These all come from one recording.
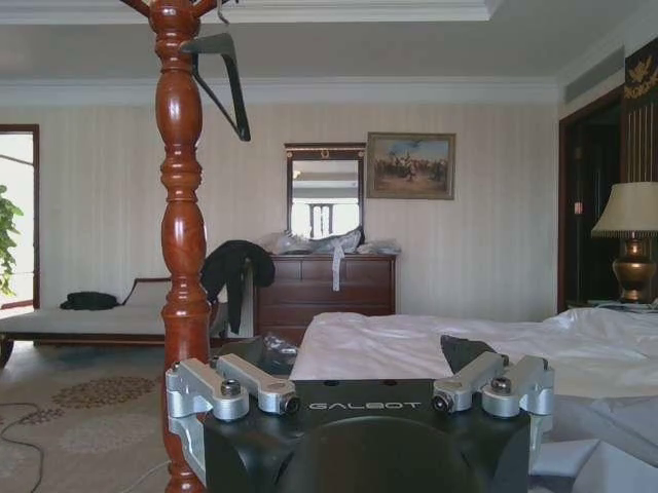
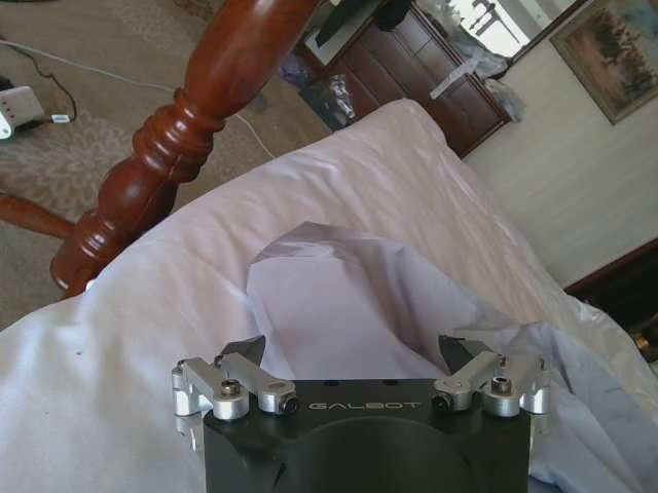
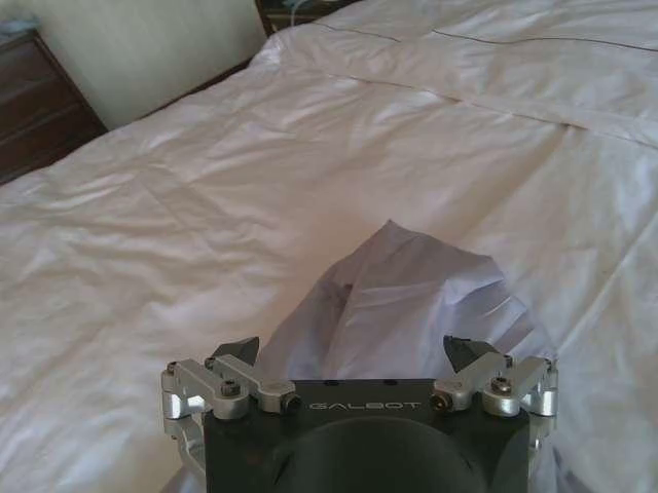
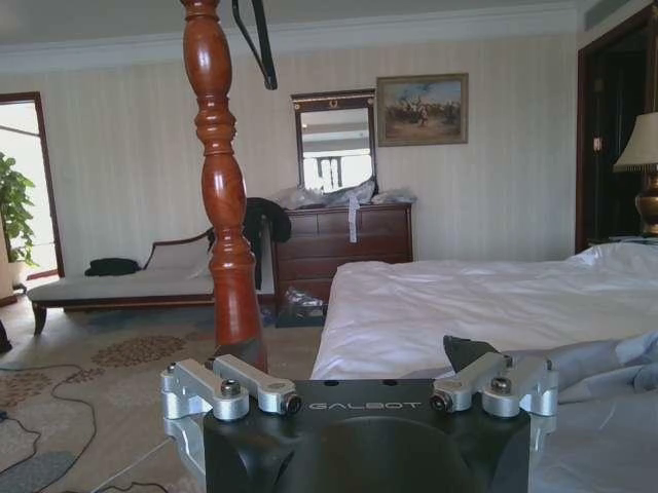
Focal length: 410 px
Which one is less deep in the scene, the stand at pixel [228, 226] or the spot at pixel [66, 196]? The stand at pixel [228, 226].
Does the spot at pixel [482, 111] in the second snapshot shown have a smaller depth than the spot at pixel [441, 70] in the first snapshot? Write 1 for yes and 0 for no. 1
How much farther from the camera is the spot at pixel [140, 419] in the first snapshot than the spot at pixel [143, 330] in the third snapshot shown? 5.2 feet.
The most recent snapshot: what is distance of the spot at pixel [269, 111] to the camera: 12.1 feet.
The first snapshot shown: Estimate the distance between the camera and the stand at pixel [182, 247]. 2.4 feet.
